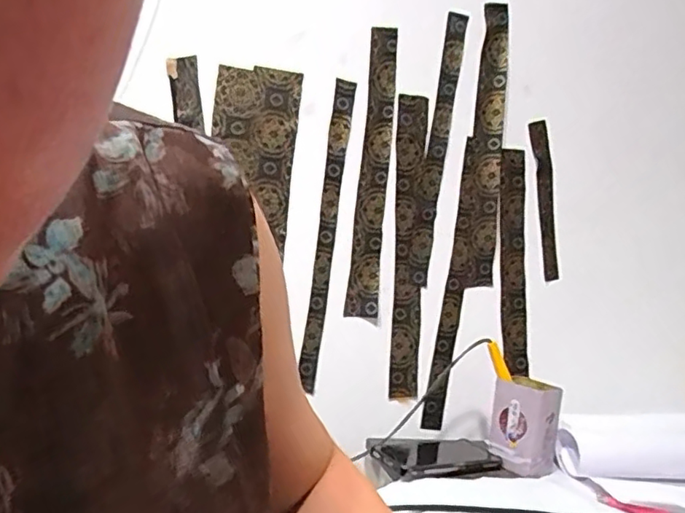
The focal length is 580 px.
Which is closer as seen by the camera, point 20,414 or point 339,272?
point 20,414

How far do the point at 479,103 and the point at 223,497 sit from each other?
2.503ft

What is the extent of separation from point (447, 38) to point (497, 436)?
1.900 ft

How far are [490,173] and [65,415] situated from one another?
0.781m

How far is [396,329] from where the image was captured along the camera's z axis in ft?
2.790

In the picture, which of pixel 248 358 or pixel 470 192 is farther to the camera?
pixel 470 192

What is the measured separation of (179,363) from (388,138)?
66.5 centimetres

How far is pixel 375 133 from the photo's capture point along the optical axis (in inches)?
32.89

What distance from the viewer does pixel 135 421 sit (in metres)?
0.208

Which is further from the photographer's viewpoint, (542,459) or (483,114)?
(483,114)

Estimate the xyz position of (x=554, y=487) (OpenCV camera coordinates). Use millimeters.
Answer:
(265, 290, 722)

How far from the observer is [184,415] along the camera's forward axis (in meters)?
0.228

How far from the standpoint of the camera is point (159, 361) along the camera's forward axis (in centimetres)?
22.2

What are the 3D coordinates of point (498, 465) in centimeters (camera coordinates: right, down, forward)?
(20.7, 27.8, 76.3)

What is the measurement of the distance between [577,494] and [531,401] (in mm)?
121

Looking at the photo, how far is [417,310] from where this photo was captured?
0.862 metres

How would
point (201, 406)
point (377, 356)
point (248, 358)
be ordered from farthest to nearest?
point (377, 356) → point (248, 358) → point (201, 406)

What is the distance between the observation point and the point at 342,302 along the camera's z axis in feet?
2.717

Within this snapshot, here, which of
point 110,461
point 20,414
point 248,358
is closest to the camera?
point 20,414

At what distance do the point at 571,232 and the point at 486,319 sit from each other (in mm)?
479

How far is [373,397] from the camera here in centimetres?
83.9

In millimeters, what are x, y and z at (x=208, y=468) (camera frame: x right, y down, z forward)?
(-55, 87, 235)

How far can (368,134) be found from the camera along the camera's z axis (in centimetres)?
83.4
